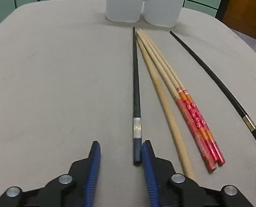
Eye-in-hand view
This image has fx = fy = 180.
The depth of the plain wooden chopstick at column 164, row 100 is 176 mm.
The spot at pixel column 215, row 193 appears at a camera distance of 69 mm.
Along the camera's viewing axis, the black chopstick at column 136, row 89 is 185 mm out.
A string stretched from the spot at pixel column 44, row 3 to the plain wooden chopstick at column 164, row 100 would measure 402 mm.
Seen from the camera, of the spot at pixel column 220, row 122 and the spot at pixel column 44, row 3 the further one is the spot at pixel column 44, row 3.
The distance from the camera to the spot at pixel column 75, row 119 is 153 mm.
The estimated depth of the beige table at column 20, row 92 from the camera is 164 mm.
